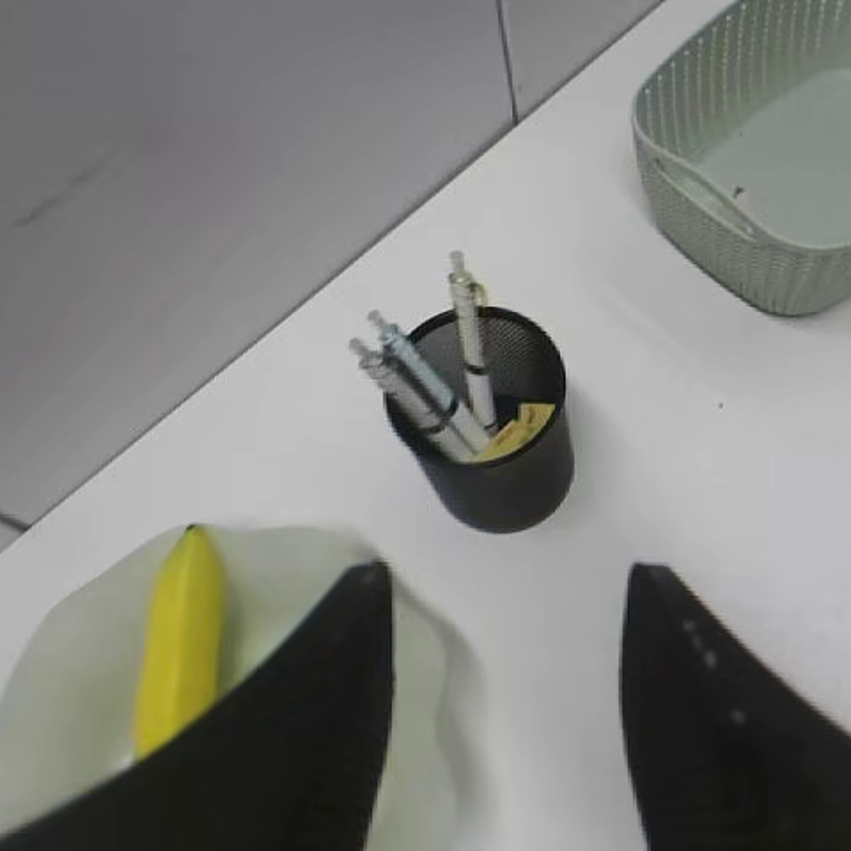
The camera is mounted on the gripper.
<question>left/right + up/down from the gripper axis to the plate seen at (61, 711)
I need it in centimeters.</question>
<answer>In the tool frame, pointing the fingers straight at the plate seen at (61, 711) calls for a shift of 20.5 cm left and 21.9 cm down.</answer>
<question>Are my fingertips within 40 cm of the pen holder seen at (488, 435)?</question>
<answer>Yes.</answer>
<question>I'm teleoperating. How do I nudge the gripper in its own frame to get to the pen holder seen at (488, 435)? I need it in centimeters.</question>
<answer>Go 0.3 cm left, 9.5 cm down and 27.8 cm forward.</answer>
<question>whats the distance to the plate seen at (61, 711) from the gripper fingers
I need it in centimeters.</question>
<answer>Distance is 38.0 cm.</answer>
